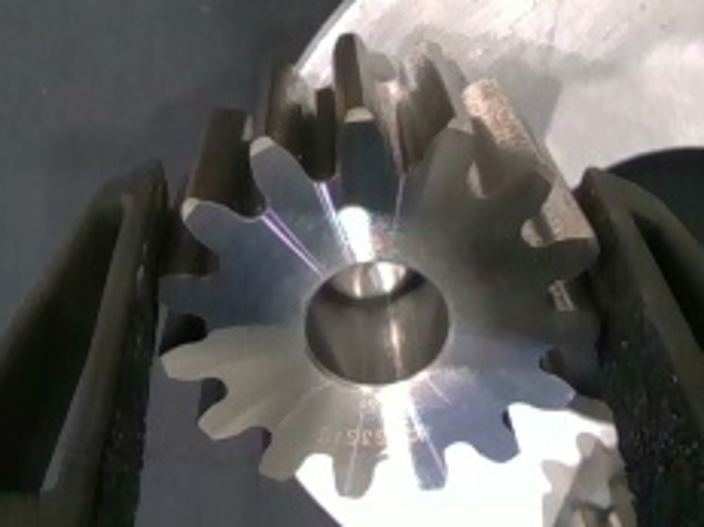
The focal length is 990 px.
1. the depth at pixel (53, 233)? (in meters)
0.161 m
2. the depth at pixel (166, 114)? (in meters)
0.153 m
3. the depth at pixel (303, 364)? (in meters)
0.115 m
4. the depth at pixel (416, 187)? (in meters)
0.107 m
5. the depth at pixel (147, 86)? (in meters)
0.151 m
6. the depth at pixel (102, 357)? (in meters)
0.089 m
